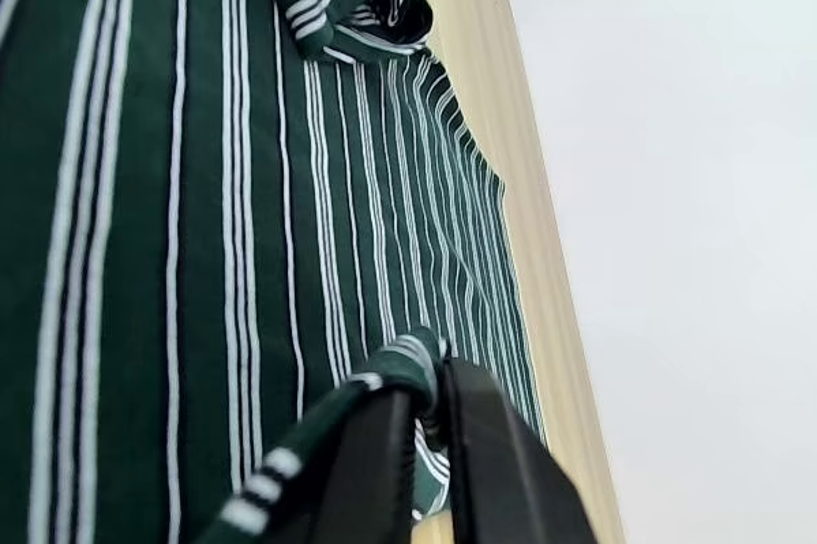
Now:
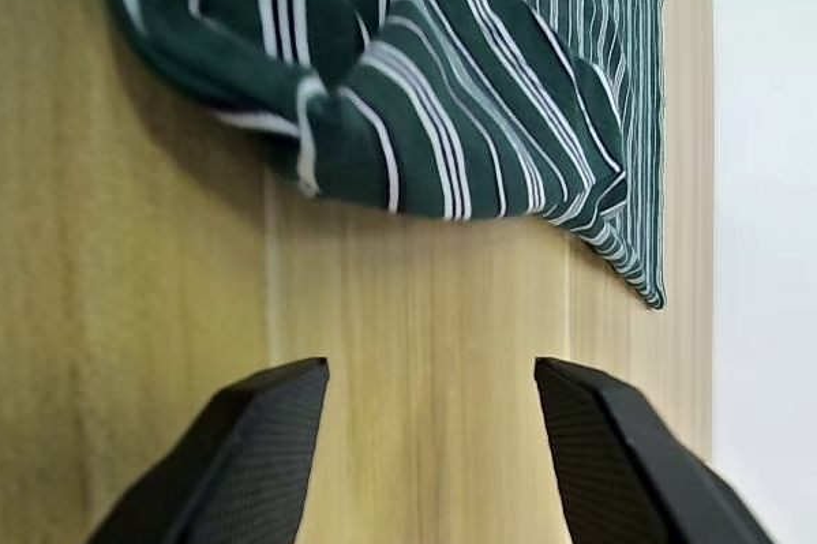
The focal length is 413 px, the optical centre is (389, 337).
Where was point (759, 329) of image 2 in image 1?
[622, 463]
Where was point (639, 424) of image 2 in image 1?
on the gripper
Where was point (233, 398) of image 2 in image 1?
on the gripper
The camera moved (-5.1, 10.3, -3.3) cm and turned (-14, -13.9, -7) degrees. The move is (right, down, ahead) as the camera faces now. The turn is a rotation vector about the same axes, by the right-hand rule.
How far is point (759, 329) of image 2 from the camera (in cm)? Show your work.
Same point in image 1: (622, 463)
Lens distortion: small
Corrected for the turn = (622, 463) rotated by (14, 13.9, 7) degrees = (744, 408)
Disparity in y = 408 - 329 = 79 px
Pixels from centre = 408 - 337 = 71 px
Depth = (focal length * move down - pixels from centre * move ahead) / disparity = (413 * 10.3 - 71 * (-3.3)) / 79 = (4253.9 - (-234.3)) / 79 = 4488.2 / 79 = 56.8 cm
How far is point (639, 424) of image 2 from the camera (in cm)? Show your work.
Same point in image 1: it moves with the camera, so can't triangulate
Estimated depth: about 6.4 cm
